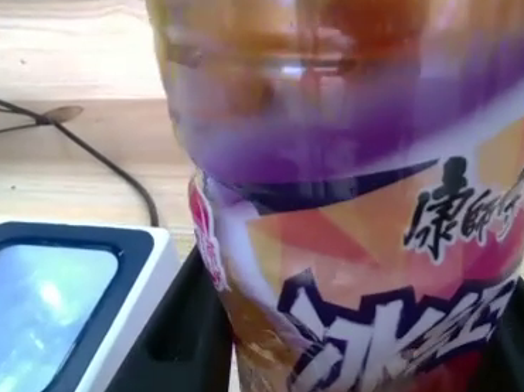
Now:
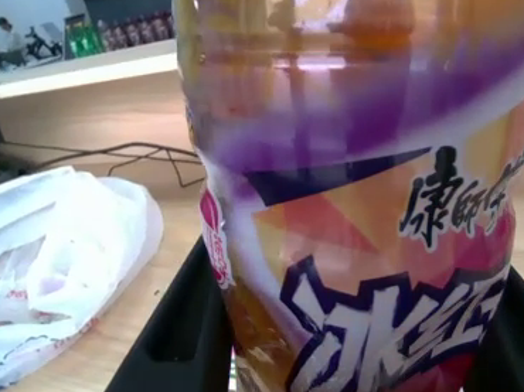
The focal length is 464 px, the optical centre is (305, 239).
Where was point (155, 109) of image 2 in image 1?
out of view
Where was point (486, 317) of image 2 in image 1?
on the gripper
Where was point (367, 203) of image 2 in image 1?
moved
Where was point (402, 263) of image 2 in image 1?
moved
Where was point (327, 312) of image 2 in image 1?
moved
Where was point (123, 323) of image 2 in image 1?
out of view
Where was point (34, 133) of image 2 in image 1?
out of view
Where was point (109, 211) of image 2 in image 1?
out of view
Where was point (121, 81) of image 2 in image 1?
out of view
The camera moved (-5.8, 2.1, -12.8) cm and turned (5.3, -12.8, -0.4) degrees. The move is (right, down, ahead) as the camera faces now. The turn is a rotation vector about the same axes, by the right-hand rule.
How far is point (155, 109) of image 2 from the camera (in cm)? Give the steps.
Same point in image 1: out of view, so can't triangulate
Depth ≈ 70.6 cm
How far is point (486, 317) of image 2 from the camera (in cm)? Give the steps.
Same point in image 1: it moves with the camera, so can't triangulate
Depth ≈ 8.2 cm
